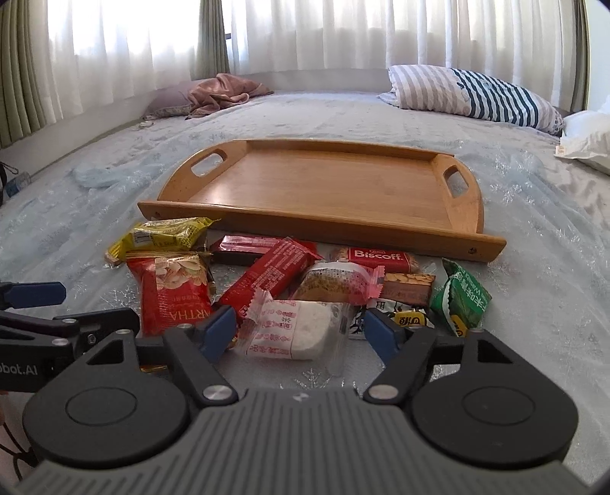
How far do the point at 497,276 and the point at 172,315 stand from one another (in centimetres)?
24.4

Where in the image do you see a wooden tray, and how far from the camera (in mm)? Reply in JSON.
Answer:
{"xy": [324, 187], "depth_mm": 332}

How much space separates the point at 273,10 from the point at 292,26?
6.47 inches

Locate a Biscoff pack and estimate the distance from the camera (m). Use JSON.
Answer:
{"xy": [376, 257], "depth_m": 0.216}

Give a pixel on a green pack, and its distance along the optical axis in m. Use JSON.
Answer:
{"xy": [463, 301], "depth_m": 0.152}

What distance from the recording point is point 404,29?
1.164 metres

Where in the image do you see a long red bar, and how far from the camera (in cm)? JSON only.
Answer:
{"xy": [275, 274], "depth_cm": 18.8}

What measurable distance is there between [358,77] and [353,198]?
1.458 m

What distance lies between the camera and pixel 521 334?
14.6 cm

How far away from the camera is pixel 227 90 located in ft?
3.950

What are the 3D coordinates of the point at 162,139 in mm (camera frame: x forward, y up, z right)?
(669, 279, -377)

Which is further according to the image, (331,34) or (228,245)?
(331,34)

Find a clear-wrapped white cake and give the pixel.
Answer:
(297, 329)

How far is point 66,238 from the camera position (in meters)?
0.259

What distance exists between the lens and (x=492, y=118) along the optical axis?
914 millimetres

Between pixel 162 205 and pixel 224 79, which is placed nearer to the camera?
pixel 162 205

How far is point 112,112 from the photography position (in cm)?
97.1

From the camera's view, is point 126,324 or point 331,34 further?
point 331,34

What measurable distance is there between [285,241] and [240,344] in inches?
3.31

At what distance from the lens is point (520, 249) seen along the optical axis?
0.718 feet

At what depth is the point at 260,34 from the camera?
1387 mm

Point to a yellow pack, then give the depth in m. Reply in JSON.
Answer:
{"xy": [164, 234], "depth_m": 0.200}

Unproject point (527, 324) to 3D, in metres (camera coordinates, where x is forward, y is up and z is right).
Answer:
(0.151, -0.059, 0.163)
